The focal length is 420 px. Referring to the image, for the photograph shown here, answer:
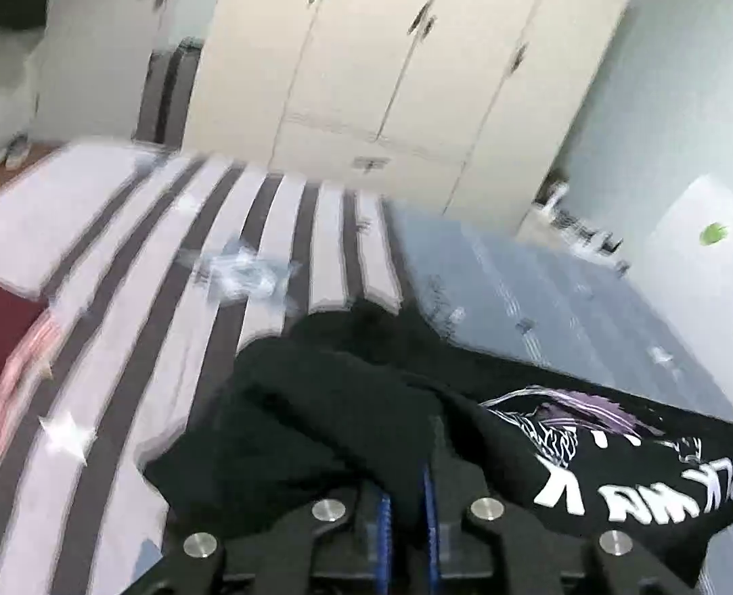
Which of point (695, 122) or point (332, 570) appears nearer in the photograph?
point (332, 570)

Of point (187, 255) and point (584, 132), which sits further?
point (584, 132)

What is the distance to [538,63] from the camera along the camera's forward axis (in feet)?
4.57

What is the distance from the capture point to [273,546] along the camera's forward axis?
6.4 cm

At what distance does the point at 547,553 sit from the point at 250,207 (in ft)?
2.97

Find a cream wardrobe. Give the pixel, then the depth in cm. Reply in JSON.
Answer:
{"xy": [418, 24], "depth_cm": 129.1}

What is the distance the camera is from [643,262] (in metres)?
1.34

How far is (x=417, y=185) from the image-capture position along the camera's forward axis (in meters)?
1.70

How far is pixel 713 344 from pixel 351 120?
59.65 inches

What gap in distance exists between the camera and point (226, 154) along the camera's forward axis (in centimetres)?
152.1

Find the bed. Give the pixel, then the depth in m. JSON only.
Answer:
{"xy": [161, 307], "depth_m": 0.562}

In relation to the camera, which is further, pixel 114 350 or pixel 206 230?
pixel 206 230

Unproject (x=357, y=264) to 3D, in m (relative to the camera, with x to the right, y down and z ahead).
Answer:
(-0.018, -0.066, 0.833)

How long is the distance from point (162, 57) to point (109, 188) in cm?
96.3

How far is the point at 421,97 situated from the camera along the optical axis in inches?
57.73

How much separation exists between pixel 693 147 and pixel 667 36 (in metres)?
0.72

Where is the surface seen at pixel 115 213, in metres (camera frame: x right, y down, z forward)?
(-0.498, -0.169, 0.704)

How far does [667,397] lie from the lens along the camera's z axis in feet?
2.56

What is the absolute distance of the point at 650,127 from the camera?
1.48m

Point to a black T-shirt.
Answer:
(560,436)
